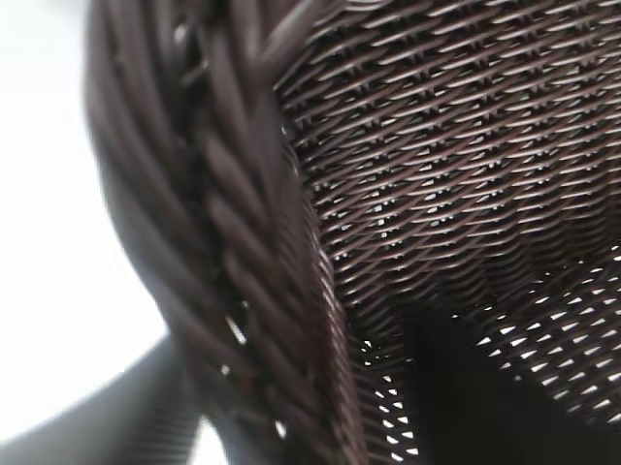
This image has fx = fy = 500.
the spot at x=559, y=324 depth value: 213 mm.
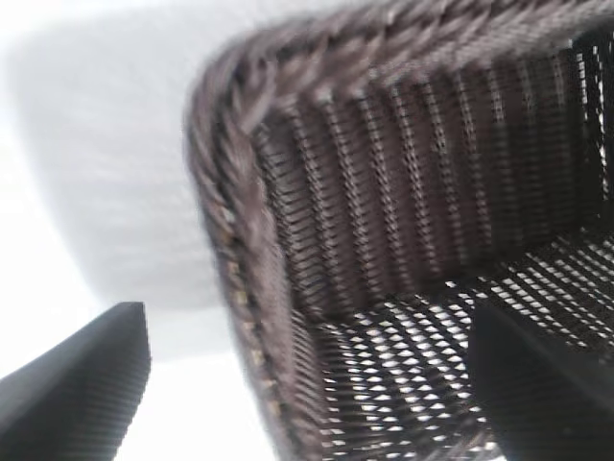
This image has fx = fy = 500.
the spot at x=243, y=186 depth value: 193 mm.
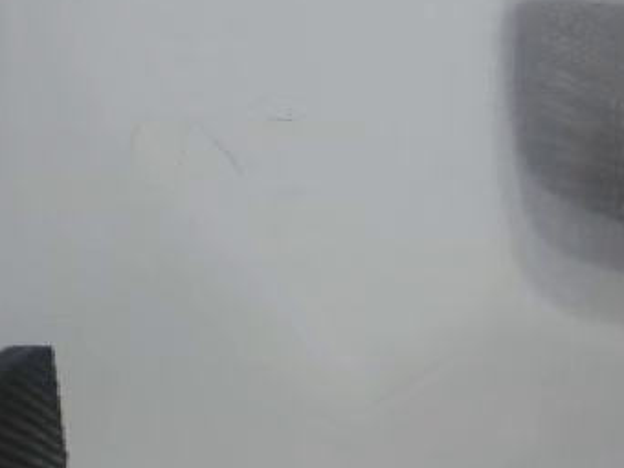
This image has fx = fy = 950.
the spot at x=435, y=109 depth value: 471 mm.
